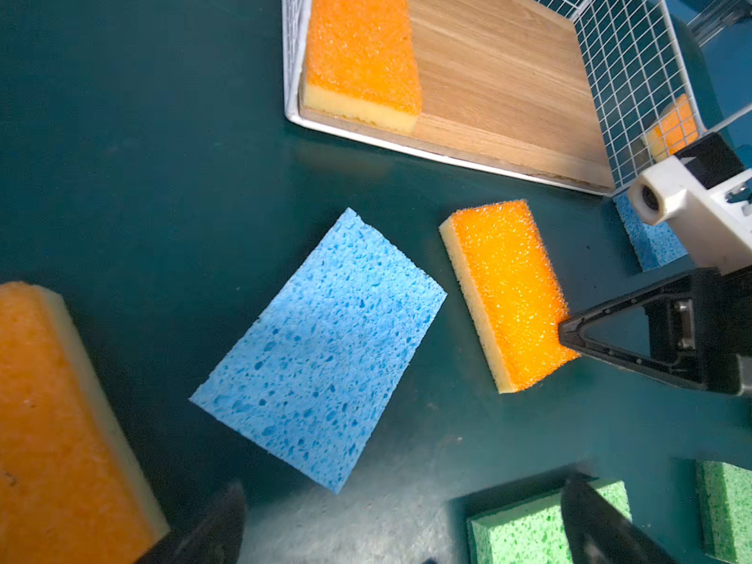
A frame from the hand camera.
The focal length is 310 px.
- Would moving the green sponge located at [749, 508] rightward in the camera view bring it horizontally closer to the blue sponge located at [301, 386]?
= no
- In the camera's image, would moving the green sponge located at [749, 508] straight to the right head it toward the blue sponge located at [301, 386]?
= no
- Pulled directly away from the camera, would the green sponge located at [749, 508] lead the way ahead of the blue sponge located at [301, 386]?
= yes
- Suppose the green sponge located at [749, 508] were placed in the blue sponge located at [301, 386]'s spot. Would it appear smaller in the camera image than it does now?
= no
